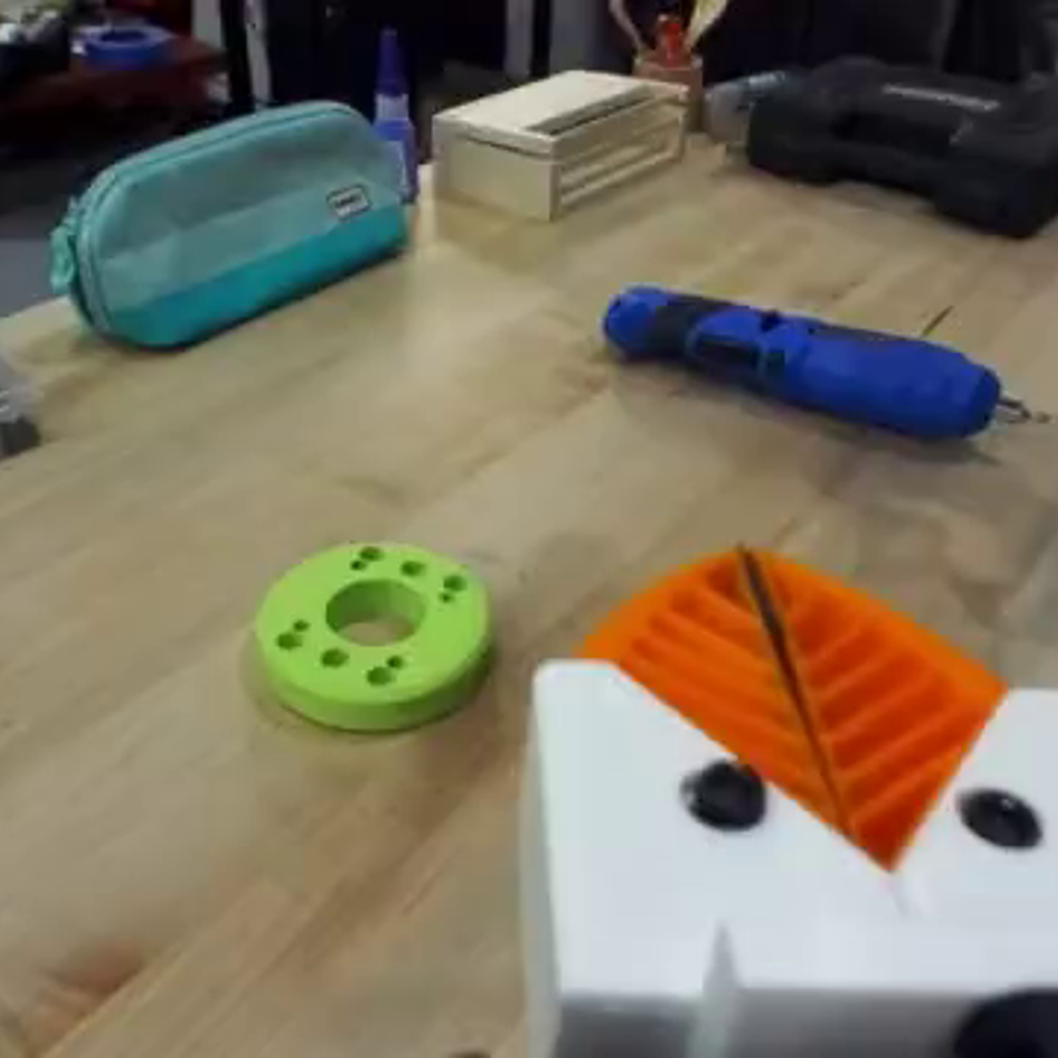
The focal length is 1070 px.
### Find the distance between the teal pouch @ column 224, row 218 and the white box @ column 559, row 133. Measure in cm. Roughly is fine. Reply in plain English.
Straight-line distance, the teal pouch to the white box: 27 cm.

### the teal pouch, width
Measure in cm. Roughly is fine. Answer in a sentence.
A grasp on the teal pouch requires a jaw opening of about 11 cm.

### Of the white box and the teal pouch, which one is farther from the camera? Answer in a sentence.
As for the teal pouch and the white box, the farther away is the white box.

